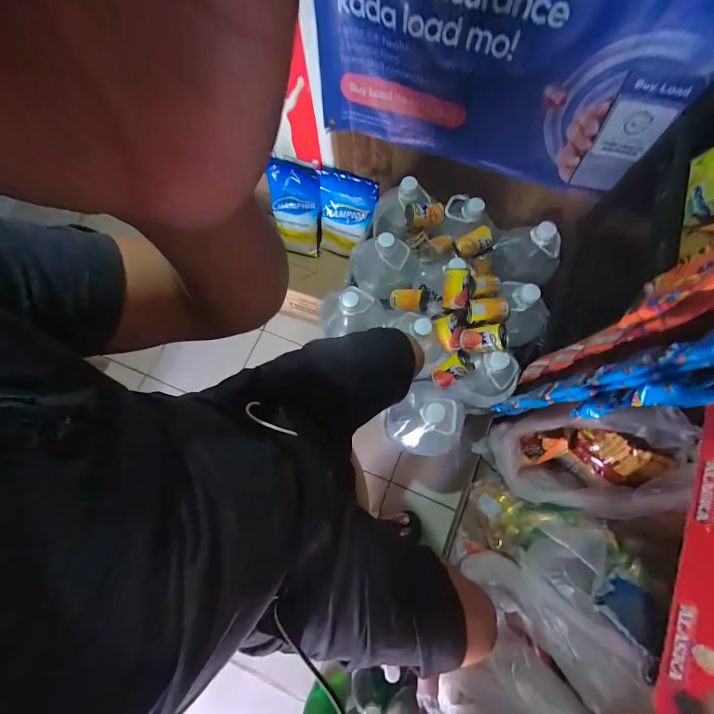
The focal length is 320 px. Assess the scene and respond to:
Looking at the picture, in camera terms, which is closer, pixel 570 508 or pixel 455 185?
pixel 570 508

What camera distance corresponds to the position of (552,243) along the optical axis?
2.524 ft

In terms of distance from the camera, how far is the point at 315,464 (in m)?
0.435

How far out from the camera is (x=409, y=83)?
705 mm

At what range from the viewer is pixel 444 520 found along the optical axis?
0.961m

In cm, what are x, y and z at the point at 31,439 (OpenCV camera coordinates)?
(-18.6, 4.7, 18.6)

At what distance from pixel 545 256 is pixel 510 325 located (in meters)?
0.183

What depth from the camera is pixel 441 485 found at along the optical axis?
3.212ft

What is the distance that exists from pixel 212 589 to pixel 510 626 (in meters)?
0.573

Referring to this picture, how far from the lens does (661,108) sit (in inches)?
20.95

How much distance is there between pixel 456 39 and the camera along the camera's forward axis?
597mm

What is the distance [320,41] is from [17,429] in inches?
31.97

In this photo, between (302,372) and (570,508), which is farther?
(570,508)

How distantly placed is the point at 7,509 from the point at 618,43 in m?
0.879

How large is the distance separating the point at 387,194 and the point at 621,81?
51.7 centimetres

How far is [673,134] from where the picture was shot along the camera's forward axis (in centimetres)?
53.6

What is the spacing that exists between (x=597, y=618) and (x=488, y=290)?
59.1cm

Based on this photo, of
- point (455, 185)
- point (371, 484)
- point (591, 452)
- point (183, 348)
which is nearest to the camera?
point (591, 452)

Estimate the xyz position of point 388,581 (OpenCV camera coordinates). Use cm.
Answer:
(4.7, 33.3, 48.0)

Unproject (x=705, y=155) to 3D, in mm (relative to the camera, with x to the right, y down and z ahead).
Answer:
(534, -308, 497)

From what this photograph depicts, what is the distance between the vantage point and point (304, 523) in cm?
39.7

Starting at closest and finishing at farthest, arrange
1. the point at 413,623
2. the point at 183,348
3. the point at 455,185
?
the point at 413,623 → the point at 455,185 → the point at 183,348
